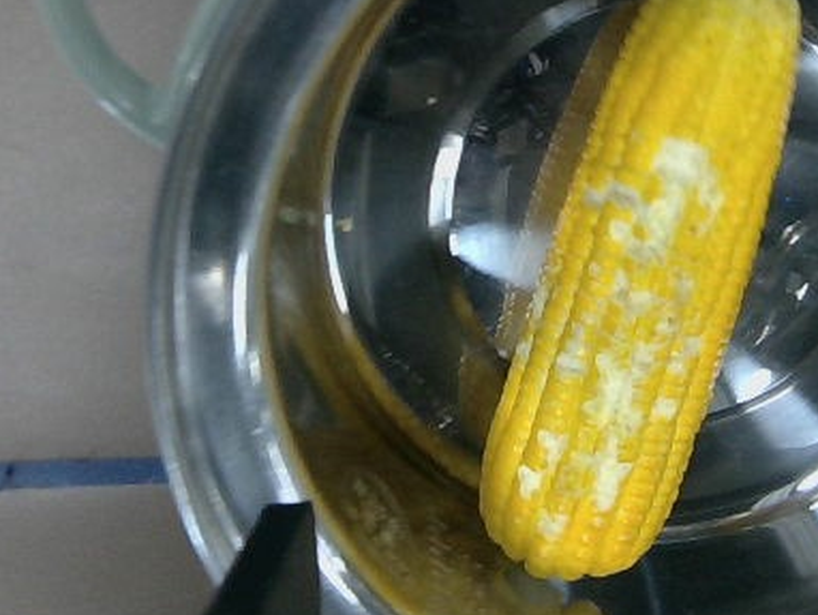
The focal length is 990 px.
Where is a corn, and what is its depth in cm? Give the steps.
Position in the image: (617, 356)
Opposite edges: (569, 188), (754, 249)
Size in pixels = √((754 - 569)² + (249 - 188)²) = 195 px
Real size ≈ 4.6 cm
Depth = focal length · real size / size in pixels = 990 · 4.6 / 195 = 23.4 cm
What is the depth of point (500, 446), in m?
0.241
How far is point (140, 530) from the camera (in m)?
0.333
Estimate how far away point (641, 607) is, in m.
0.263
